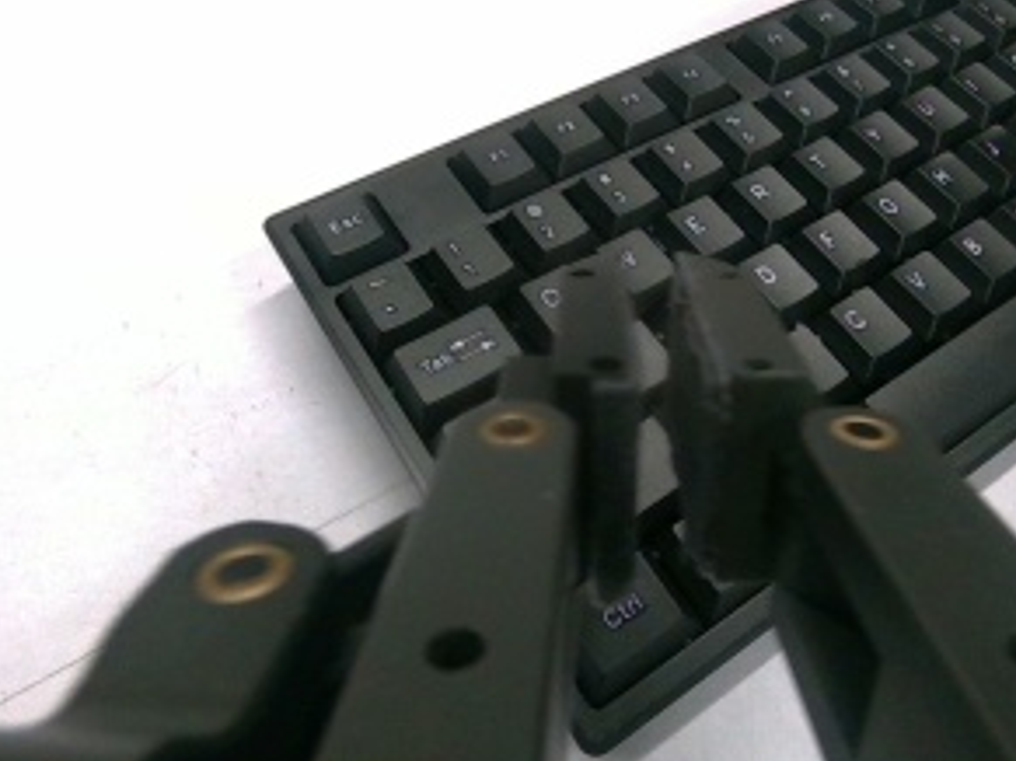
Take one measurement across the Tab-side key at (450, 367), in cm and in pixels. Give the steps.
True span: about 2.4 cm
Opposite edges: (402, 401), (505, 330)
Apparent span = sqrt((505 - 402)^2 + (401 - 330)^2) = 125 px
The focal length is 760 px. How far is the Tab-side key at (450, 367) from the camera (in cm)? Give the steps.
Distance = focal length * true span / apparent span = 760 * 2.4 / 125 = 14.6 cm
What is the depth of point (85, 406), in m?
0.157
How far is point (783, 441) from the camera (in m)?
0.073
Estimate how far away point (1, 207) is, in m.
0.181
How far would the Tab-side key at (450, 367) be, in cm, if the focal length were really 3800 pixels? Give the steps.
Distance = focal length * true span / apparent span = 3800 * 2.4 / 125 = 73.0 cm
